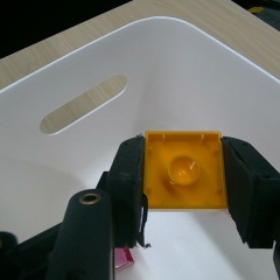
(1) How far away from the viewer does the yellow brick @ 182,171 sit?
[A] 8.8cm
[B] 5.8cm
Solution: [A]
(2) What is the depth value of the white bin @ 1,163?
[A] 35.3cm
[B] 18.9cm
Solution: [B]
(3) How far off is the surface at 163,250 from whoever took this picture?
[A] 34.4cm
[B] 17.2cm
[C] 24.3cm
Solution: [C]
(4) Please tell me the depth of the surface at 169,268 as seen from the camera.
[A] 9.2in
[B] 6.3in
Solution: [A]
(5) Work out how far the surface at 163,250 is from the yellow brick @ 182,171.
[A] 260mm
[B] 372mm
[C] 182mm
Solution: [C]
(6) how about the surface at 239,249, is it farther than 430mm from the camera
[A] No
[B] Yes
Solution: [A]
